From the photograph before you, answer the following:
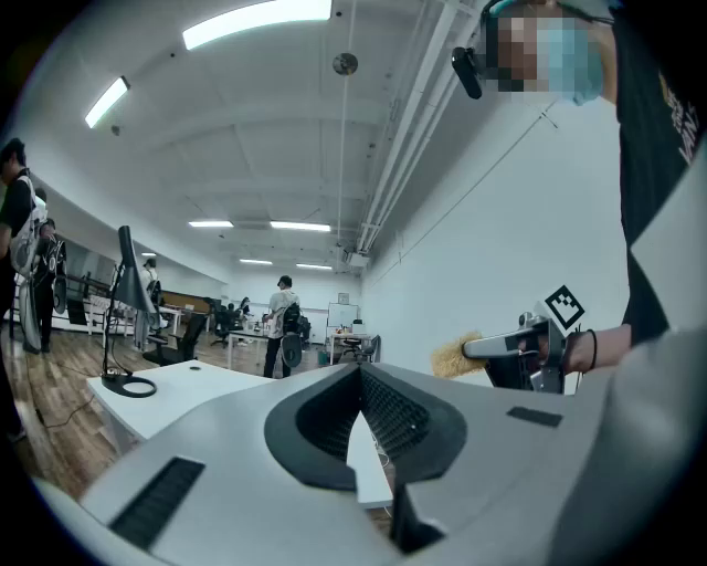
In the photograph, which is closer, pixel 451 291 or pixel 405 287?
pixel 451 291

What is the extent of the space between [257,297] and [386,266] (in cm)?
487.1

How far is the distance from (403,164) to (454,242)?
108.1cm

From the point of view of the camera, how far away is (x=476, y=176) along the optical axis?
117.5 cm

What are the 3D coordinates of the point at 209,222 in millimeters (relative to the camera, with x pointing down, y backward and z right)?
(-1319, -2996, -3380)

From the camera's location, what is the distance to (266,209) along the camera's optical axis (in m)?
3.934

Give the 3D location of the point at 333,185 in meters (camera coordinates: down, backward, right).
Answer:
(-2.026, -3.266, -0.499)

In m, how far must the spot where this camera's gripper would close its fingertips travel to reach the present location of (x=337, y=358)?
4.514

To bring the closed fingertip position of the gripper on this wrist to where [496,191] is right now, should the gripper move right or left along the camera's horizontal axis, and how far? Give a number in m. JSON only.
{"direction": "right", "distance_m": 1.080}

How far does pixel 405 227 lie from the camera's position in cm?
283.7

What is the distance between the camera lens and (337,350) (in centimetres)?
429.5

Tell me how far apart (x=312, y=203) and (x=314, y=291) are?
11.513 feet

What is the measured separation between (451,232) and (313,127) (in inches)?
103.35

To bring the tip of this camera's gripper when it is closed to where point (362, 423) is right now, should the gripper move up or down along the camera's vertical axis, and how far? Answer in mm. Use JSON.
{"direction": "down", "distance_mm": 414}

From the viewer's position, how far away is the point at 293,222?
3236 mm

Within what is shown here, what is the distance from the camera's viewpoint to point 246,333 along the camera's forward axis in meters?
2.365

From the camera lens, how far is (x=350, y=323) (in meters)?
6.579

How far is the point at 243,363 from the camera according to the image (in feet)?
9.607

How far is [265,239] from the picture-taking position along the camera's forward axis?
5256mm

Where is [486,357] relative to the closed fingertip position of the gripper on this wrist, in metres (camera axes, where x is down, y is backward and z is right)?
(0.054, -0.074, 0.171)

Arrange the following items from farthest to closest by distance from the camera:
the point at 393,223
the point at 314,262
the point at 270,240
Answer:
the point at 314,262 > the point at 270,240 > the point at 393,223

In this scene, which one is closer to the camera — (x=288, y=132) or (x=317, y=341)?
(x=288, y=132)

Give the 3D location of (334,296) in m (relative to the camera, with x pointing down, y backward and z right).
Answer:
(0.662, -6.522, -0.880)

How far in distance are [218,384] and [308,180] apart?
12.194 feet

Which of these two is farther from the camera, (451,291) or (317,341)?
(317,341)

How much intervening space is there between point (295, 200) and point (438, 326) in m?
3.947

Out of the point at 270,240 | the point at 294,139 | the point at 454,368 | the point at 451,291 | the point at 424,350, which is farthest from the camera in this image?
the point at 270,240
